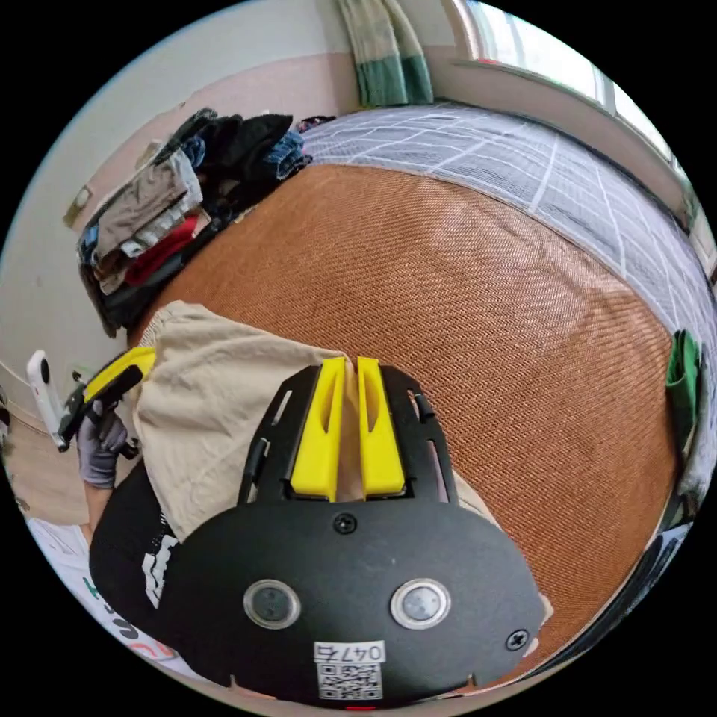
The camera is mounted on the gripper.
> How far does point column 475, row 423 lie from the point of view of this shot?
about 5.8 inches
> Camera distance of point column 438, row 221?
about 8.5 inches
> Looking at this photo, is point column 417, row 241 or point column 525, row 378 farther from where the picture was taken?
point column 417, row 241
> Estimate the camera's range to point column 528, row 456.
about 5.0 inches
